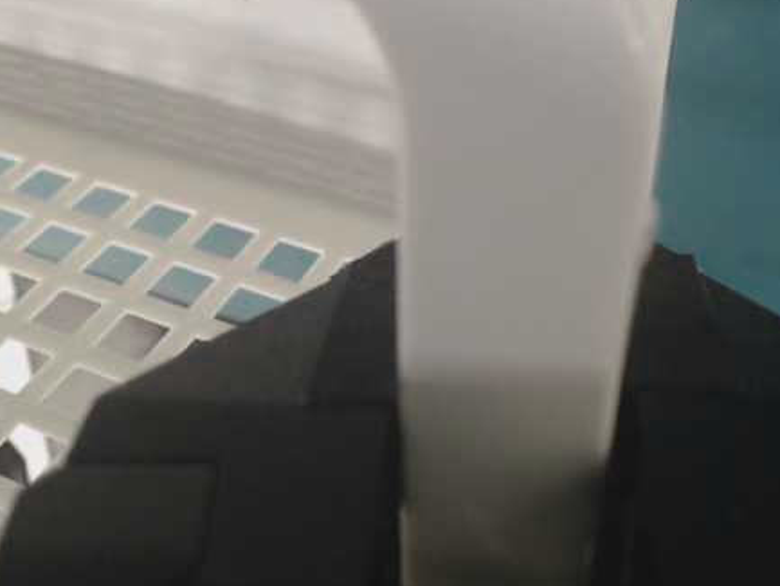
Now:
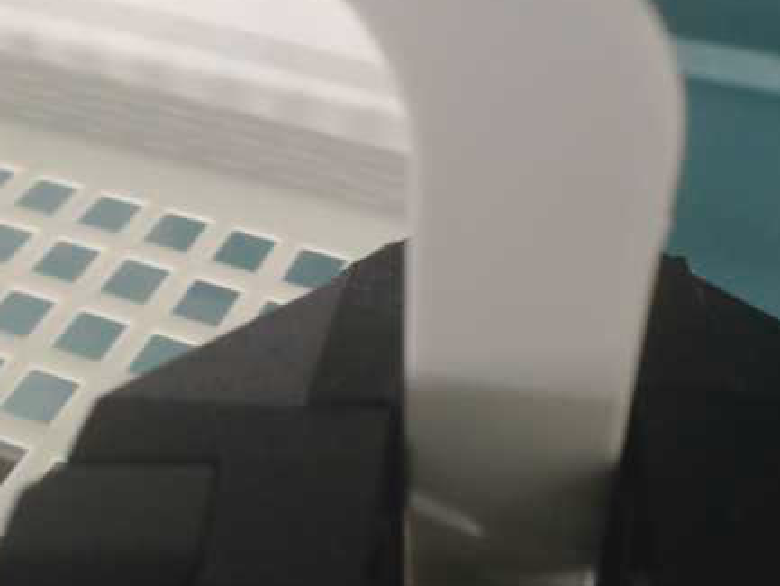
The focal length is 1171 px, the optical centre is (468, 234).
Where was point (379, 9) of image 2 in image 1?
moved
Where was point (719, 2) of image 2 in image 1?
out of view
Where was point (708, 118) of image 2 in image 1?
out of view
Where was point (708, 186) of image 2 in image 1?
out of view
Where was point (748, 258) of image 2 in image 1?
out of view
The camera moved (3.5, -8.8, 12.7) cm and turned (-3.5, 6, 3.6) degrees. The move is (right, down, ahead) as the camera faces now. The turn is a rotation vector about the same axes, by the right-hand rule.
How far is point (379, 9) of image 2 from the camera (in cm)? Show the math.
Match in image 1: it moved, so can't triangulate
Estimated depth ≈ 8.2 cm
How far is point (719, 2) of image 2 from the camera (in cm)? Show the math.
Match in image 1: out of view, so can't triangulate
Estimated depth ≈ 37.6 cm
